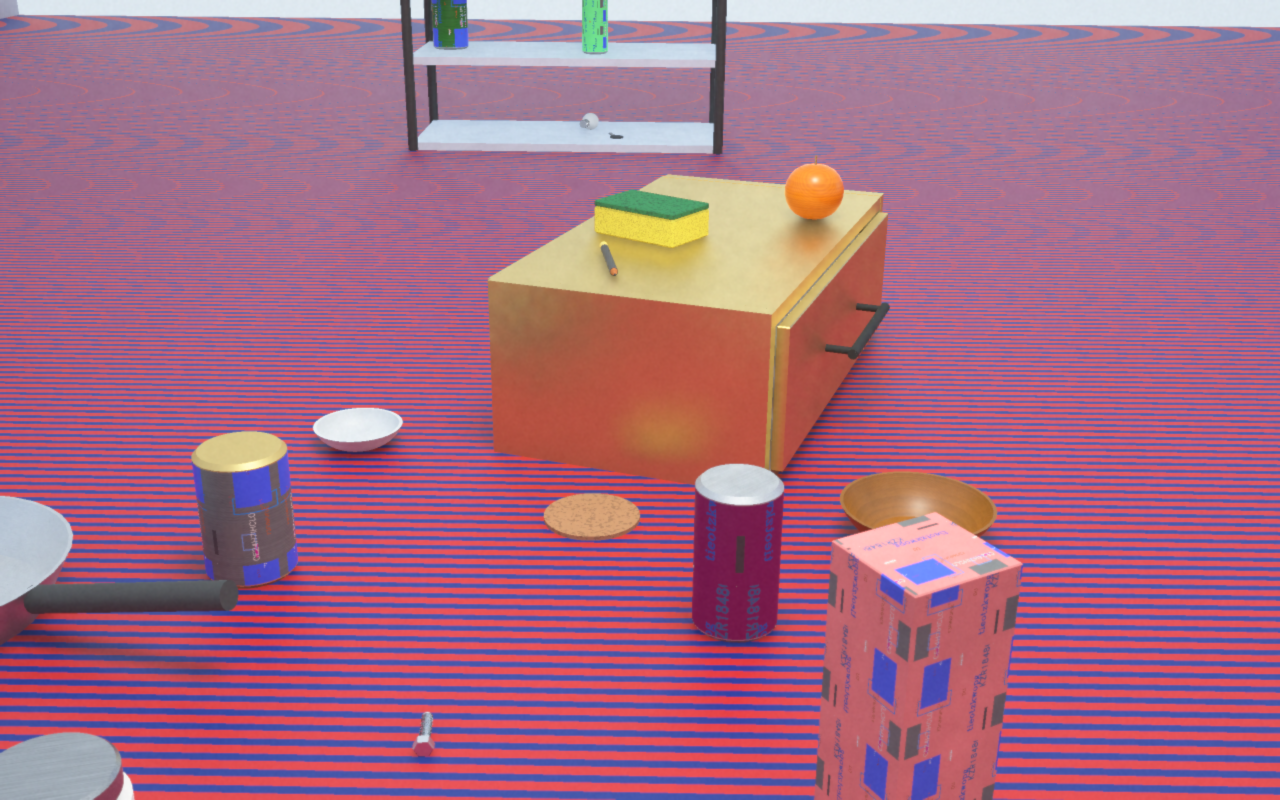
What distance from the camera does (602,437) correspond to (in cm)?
127.9

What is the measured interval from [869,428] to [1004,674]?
2.193 feet

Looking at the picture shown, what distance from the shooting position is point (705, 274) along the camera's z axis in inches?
50.76

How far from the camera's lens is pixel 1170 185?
249.1 centimetres

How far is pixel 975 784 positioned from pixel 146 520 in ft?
2.527

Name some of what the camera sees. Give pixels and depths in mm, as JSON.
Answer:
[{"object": "bolt", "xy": [424, 736], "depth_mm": 872}, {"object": "can", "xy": [737, 552], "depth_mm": 971}]

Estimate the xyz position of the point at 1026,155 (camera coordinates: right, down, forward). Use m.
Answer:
(0.799, -0.505, 2.745)

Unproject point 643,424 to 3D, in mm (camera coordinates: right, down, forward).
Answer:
(3, 23, 1258)

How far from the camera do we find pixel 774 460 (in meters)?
1.248

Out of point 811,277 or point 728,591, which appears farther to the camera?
point 811,277

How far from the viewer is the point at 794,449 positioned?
1285 millimetres

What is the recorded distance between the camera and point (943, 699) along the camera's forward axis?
0.717m

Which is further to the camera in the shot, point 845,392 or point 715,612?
point 845,392

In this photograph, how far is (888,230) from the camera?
216.2 cm

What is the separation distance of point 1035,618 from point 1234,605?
0.167m

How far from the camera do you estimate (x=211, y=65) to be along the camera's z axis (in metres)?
3.893

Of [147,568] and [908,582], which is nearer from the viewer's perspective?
[908,582]

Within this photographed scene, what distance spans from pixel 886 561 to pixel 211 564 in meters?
0.598
